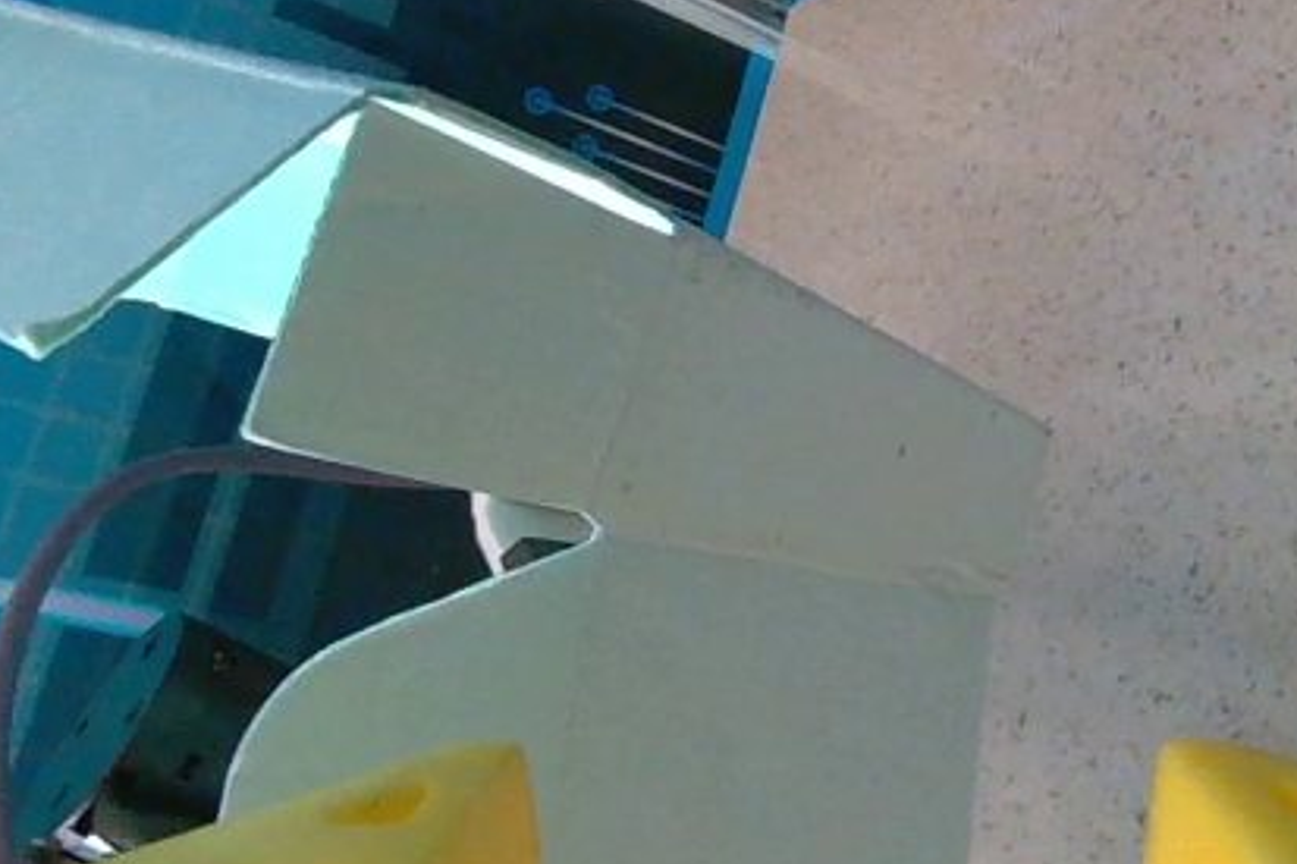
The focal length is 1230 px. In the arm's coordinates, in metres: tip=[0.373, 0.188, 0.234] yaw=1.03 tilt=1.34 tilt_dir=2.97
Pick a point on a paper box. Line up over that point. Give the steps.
Paper box: pixel (736, 683)
Where the gripper would land: right of the picture
Gap right in the picture ≈ -0.075 m
Gap up in the picture ≈ 0.045 m
Picture right, in the arm's axes = (cos(yaw), sin(yaw)) = (cos(1.03), sin(1.03)) = (0.515, 0.857)
Picture up, in the arm's axes = (-sin(yaw), cos(yaw)) = (-0.857, 0.515)
Move = gap right * picture right + gap up * picture up = -0.075 * (0.515, 0.857) + 0.045 * (-0.857, 0.515) = (-0.077, -0.041) m
Goal = tip + move = (0.373, 0.188) + (-0.077, -0.041) = (0.296, 0.147) m
Length of the move = sqrt((-0.077)^2 + (-0.041)^2) = 0.087 m
Lined up already (within 0.02 m)? 0.087 >= 0.02, so no
